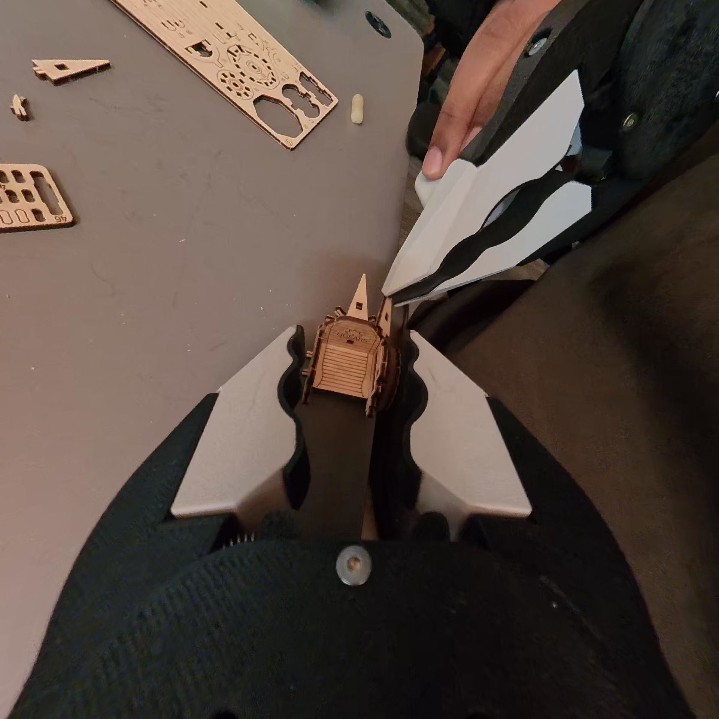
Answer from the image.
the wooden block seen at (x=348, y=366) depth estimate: 6 inches.
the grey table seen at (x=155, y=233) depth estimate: 6 inches.
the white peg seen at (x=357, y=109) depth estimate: 10 inches.
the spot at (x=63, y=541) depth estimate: 4 inches.
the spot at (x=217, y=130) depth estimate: 7 inches.
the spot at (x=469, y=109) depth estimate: 5 inches.
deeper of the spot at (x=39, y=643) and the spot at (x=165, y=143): The spot at (x=165, y=143).
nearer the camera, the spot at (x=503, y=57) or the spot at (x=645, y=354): The spot at (x=503, y=57).
